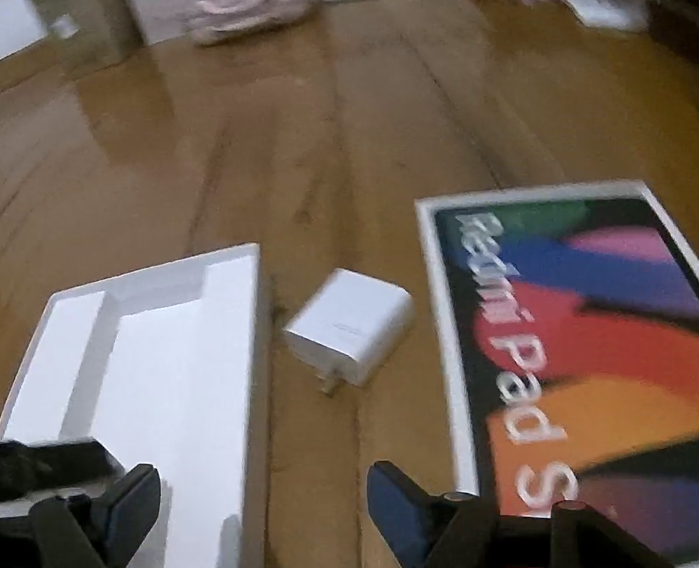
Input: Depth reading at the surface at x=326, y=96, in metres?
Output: The depth of the surface at x=326, y=96 is 0.638 m.
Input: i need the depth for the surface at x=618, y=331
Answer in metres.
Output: The surface at x=618, y=331 lies at roughly 0.241 m from the camera.
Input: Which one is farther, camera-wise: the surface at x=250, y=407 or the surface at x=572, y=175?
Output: Measured from the camera, the farther of the surface at x=250, y=407 and the surface at x=572, y=175 is the surface at x=572, y=175.
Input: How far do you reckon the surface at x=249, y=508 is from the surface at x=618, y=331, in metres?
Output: Going straight from the surface at x=249, y=508 to the surface at x=618, y=331 covers 0.200 m.
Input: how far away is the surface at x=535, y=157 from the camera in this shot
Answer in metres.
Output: The depth of the surface at x=535, y=157 is 0.452 m.
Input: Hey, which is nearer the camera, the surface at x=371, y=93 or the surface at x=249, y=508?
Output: In the comparison between the surface at x=371, y=93 and the surface at x=249, y=508, the closer to the camera is the surface at x=249, y=508.
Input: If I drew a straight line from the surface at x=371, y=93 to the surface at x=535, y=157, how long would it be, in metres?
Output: The Euclidean distance from the surface at x=371, y=93 to the surface at x=535, y=157 measures 0.251 m.
